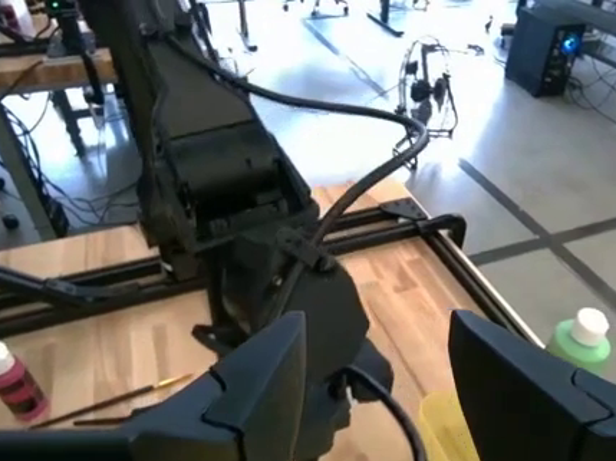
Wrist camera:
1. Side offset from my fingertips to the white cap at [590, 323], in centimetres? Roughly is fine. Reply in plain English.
To be in line with the white cap at [590, 323], the fingertips should slide 21 centimetres right.
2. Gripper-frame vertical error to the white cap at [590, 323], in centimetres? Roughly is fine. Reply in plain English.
The up/down move of the end effector in its own frame that lines it up with the white cap at [590, 323] is 15 centimetres down.
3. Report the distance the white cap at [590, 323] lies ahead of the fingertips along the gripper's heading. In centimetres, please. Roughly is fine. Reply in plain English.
The white cap at [590, 323] lies ahead of the gripper tips, along the gripper axis, by 27 centimetres.
